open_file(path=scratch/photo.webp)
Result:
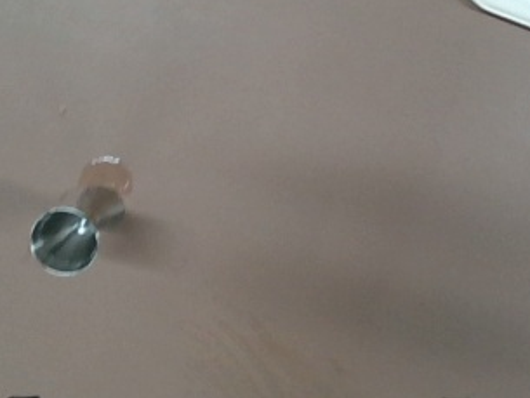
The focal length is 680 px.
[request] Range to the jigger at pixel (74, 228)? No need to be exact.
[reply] 48 cm
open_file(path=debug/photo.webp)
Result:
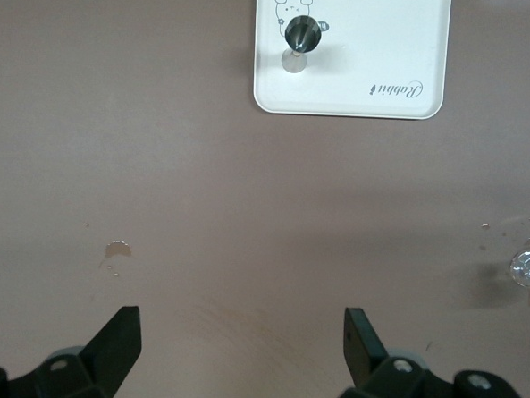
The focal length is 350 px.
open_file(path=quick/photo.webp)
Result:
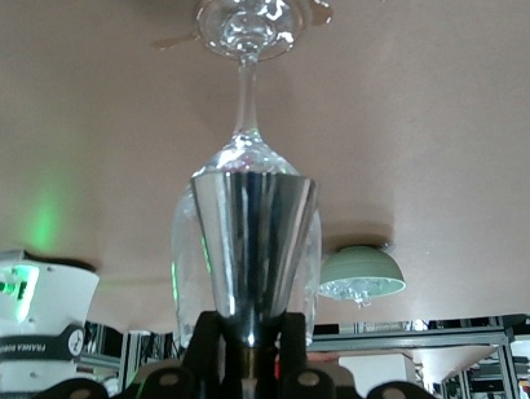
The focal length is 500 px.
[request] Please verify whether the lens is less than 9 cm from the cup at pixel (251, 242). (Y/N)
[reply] N
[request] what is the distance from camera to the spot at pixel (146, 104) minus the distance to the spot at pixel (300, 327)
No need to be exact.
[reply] 25 cm
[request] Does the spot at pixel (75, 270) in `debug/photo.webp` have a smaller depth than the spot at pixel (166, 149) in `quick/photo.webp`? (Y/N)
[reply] N
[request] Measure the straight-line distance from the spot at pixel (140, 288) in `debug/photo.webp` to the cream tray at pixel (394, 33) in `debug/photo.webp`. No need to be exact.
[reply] 60 cm
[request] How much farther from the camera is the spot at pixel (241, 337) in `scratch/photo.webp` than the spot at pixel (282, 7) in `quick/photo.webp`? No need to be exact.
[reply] 31 cm
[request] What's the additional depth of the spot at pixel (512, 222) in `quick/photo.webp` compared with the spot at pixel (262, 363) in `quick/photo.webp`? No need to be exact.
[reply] 52 cm
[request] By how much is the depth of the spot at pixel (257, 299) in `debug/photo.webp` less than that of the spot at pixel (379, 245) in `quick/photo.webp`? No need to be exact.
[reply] 15 cm
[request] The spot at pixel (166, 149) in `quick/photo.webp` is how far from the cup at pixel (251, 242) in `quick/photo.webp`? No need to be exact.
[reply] 35 cm
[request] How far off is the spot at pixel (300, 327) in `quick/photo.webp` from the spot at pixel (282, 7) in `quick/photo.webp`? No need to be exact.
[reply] 22 cm
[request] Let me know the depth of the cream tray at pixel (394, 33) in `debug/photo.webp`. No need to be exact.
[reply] 55 cm
